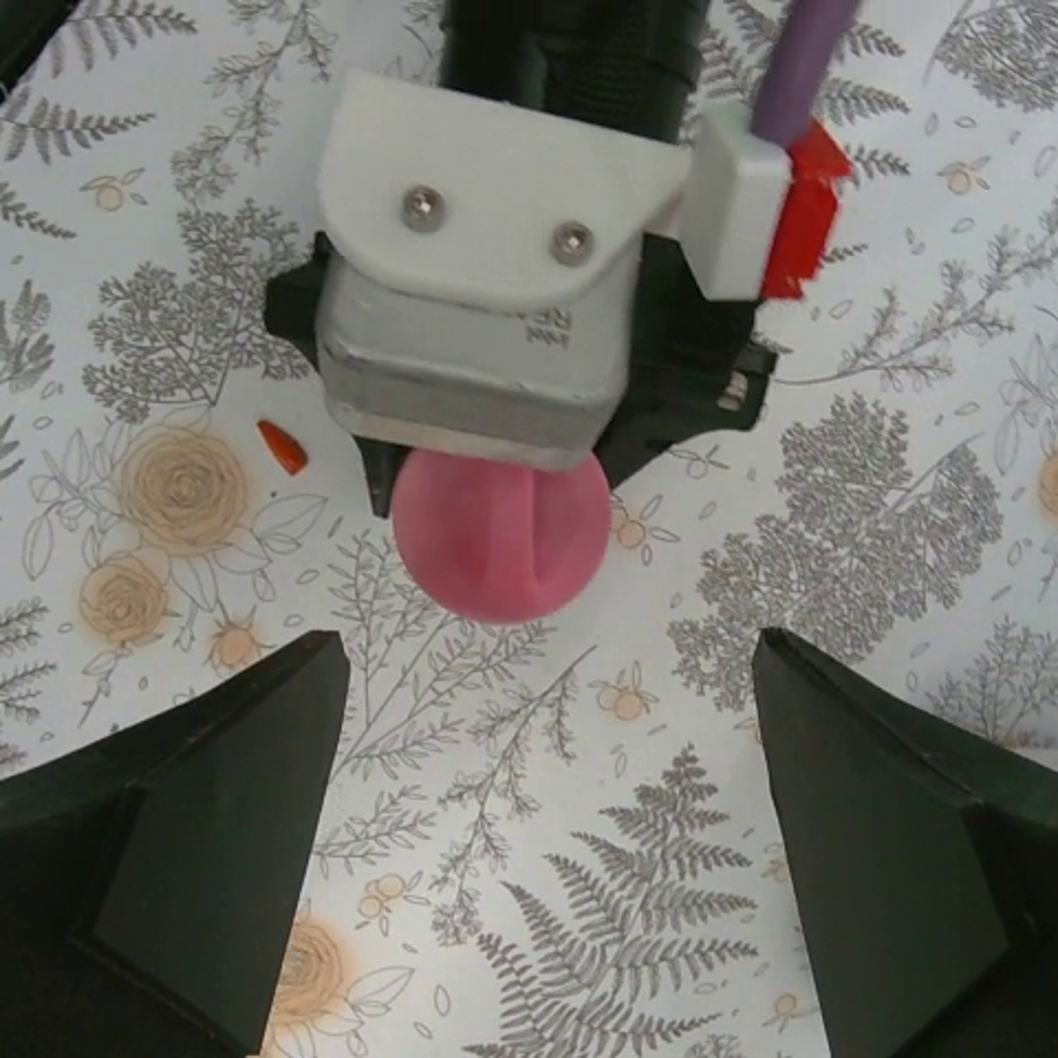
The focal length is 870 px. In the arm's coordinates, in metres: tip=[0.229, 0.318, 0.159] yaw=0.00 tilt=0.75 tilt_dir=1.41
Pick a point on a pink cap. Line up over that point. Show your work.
Pink cap: at (503, 541)
Where the gripper would land: (538, 631)
Gap right in the image ≈ -0.008 m
Gap up in the image ≈ 0.018 m
Image right, in the arm's axes = (cos(yaw), sin(yaw)) = (cos(0.00), sin(0.00)) = (1.000, 0.000)
Image up, in the arm's axes = (-sin(yaw), cos(yaw)) = (0.000, 1.000)
Move = gap right * image right + gap up * image up = -0.008 * (1.000, 0.000) + 0.018 * (0.000, 1.000) = (-0.008, 0.018) m
New position = tip + move = (0.229, 0.318) + (-0.008, 0.018) = (0.221, 0.336) m
Length of the move = sqrt((-0.008)^2 + 0.018^2) = 0.01970 m
Already lined up (within 0.02 m)? 0.01970 < 0.02, so yes
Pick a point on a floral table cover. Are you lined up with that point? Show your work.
Floral table cover: at (992, 486)
Where the gripper would land: (538, 631)
Gap right in the image ≈ 0.180 m
Gap up in the image ≈ 0.018 m
Image right, in the arm's axes = (cos(yaw), sin(yaw)) = (cos(0.00), sin(0.00)) = (1.000, 0.000)
Image up, in the arm's axes = (-sin(yaw), cos(yaw)) = (0.000, 1.000)
Move = gap right * image right + gap up * image up = 0.180 * (1.000, 0.000) + 0.018 * (0.000, 1.000) = (0.180, 0.018) m
New position = tip + move = (0.229, 0.318) + (0.180, 0.018) = (0.409, 0.336) m
Length of the move = sqrt(0.180^2 + 0.018^2) = 0.181 m
Lined up (within 0.02 m)? 0.181 >= 0.02, so no
